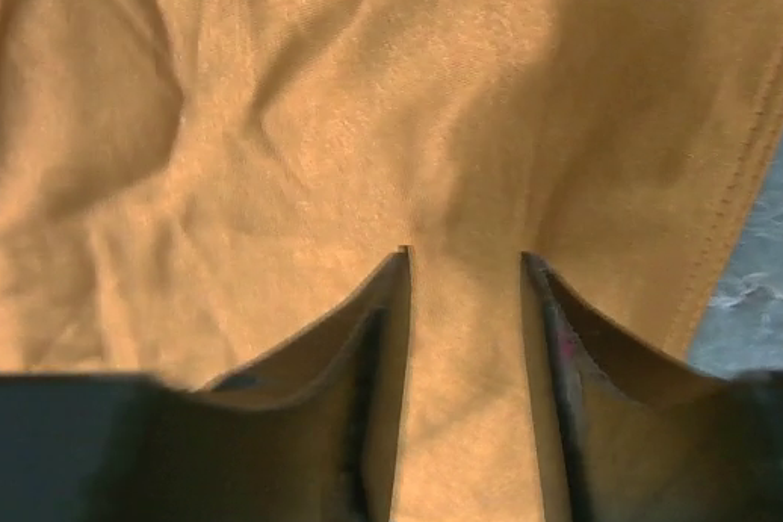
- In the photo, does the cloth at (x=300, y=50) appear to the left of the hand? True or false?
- True
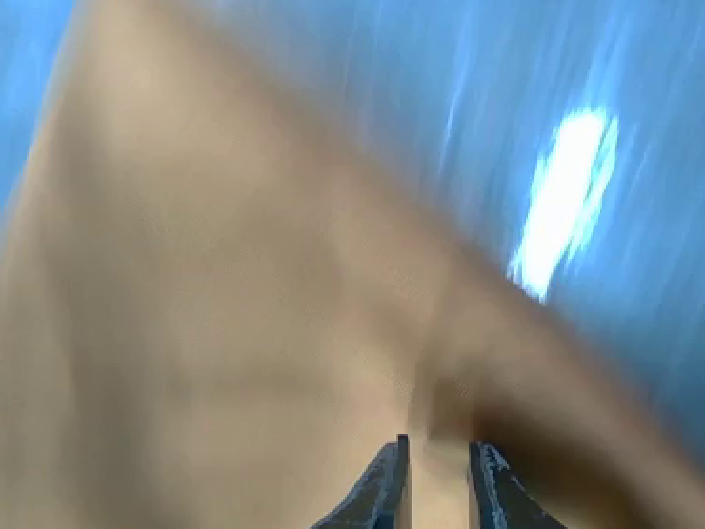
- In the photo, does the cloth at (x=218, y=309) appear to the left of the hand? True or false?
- True
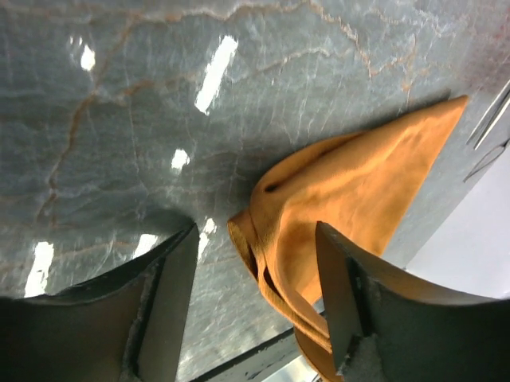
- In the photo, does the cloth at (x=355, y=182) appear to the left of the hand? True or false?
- False
